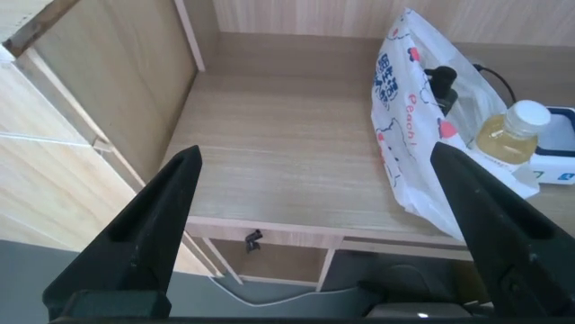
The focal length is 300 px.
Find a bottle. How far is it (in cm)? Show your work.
Position in the image: (506, 139)
Endpoints: (495, 162), (529, 100)
Size in pixels = sqrt((529 - 495)^2 + (162 - 100)^2) = 71 px
Real size: about 6.9 cm
Depth = focal length * real size / size in pixels = 300 * 6.9 / 71 = 29.2 cm
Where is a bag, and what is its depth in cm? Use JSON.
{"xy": [411, 126], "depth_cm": 37.7}
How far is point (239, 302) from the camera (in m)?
0.936
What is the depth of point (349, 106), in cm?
51.5
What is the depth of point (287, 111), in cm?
51.0
